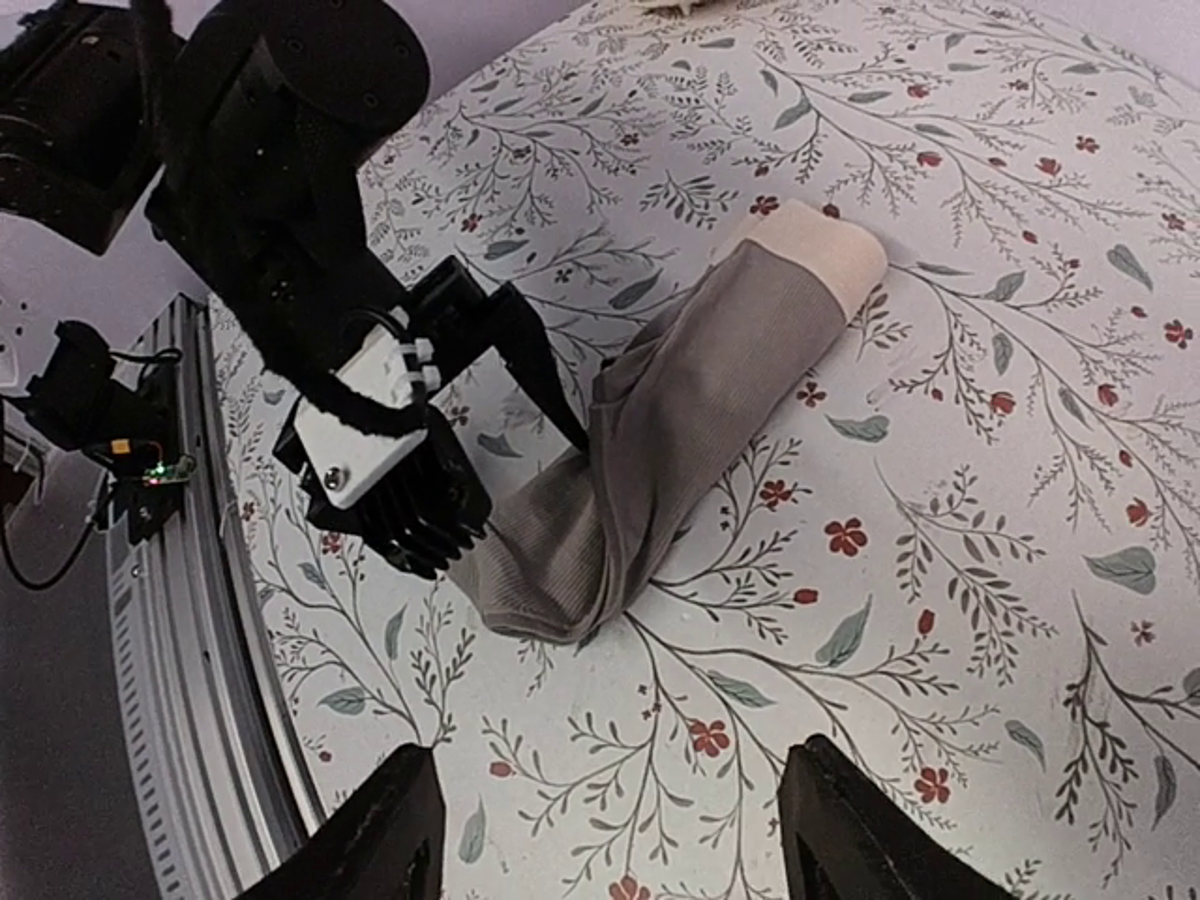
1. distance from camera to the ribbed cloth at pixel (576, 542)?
26.2 cm
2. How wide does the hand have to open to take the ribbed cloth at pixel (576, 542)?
7.2 cm
